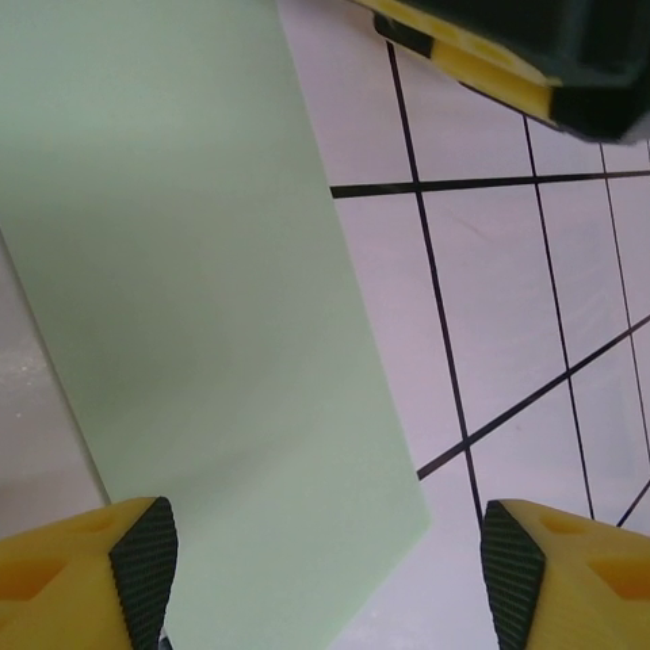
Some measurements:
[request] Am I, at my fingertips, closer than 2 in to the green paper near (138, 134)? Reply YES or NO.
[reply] NO
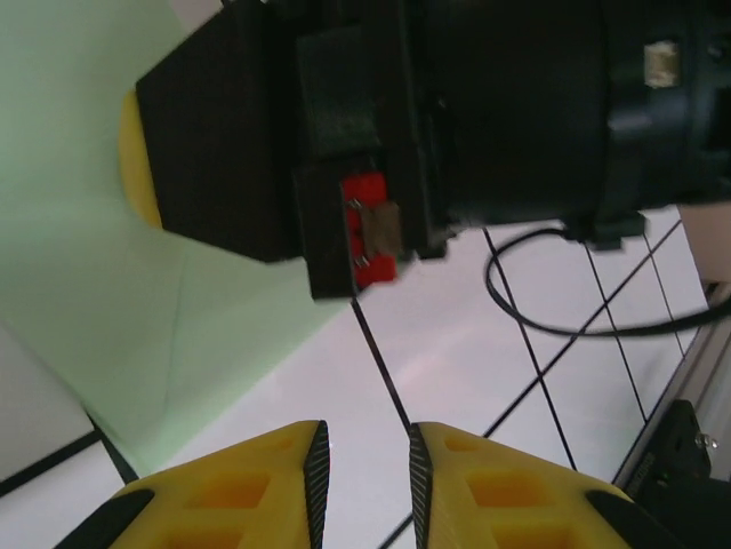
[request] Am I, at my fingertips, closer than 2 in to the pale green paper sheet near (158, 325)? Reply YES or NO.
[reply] NO
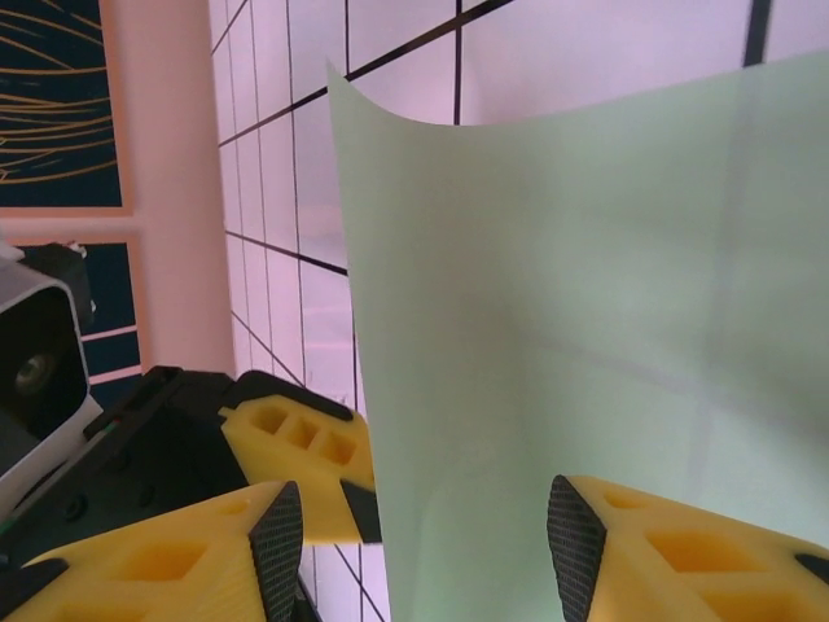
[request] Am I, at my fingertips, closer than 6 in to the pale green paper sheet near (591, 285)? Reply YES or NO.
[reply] YES
